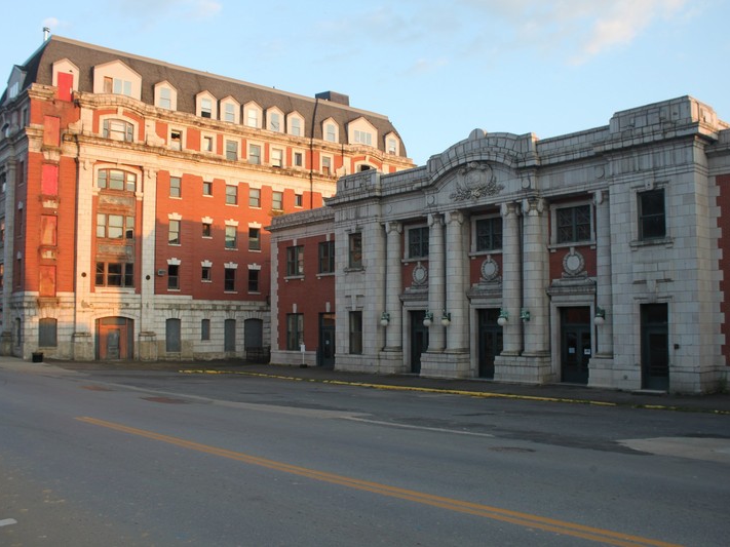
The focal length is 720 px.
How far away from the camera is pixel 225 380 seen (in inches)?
1253

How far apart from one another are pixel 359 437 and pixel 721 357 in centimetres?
1580

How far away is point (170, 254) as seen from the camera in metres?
53.2

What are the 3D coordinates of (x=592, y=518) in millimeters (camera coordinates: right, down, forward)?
(2391, 2575, 7549)

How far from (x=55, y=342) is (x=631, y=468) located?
44302 millimetres

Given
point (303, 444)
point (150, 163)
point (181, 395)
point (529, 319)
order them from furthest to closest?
point (150, 163)
point (529, 319)
point (181, 395)
point (303, 444)

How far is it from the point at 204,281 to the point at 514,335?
3160 cm

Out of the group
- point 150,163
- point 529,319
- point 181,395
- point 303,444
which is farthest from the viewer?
point 150,163

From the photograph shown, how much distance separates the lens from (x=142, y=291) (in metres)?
51.3

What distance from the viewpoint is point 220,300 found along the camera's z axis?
55352 mm

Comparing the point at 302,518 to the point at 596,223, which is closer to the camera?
the point at 302,518

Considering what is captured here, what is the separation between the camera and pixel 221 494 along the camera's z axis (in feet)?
28.2

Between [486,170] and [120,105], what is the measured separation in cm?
3087

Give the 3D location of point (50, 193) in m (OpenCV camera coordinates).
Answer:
(-21.12, -5.38, 47.87)

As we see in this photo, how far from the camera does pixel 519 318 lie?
2893 centimetres

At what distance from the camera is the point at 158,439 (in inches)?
506

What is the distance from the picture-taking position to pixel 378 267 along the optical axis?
35012 millimetres

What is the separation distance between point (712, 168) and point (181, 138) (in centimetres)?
3959

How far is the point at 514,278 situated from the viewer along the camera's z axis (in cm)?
2907

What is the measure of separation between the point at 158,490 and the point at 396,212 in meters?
26.4

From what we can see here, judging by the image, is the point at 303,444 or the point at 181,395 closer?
the point at 303,444

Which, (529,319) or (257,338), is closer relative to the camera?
(529,319)

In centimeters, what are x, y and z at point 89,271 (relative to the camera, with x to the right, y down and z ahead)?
(-1897, -14, 4912)
